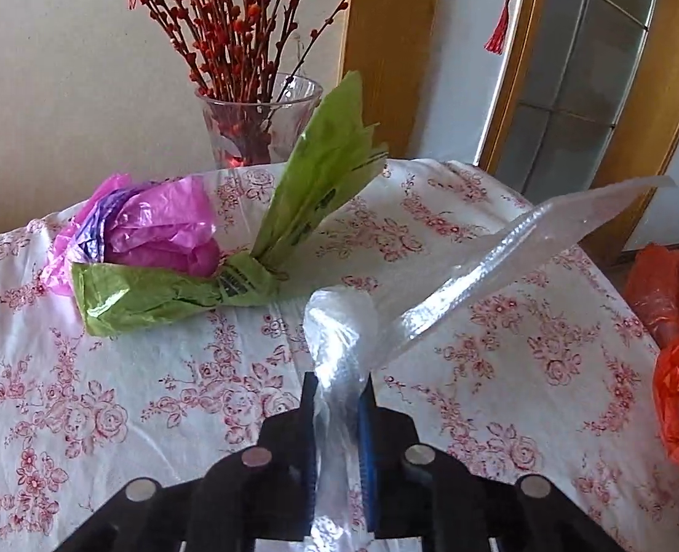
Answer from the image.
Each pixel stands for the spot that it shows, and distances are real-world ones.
Question: The point at 213,370 to the point at 75,125, how far?
Answer: Approx. 637 millimetres

Question: Who's farther from the camera here, the point at 213,370 or the point at 366,7?
Answer: The point at 366,7

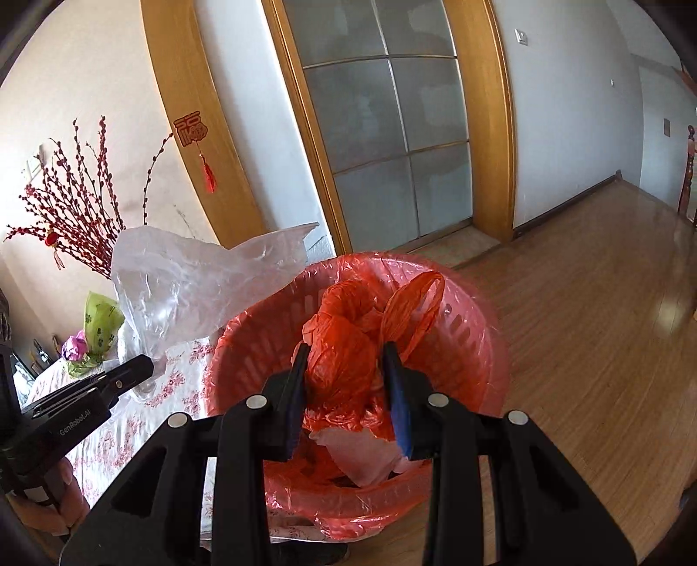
Question: The point at 553,210 to the point at 247,178, how far?
Answer: Approx. 1908 millimetres

Question: Who's farther from the camera here, the point at 247,178 or the point at 466,377?
Answer: The point at 247,178

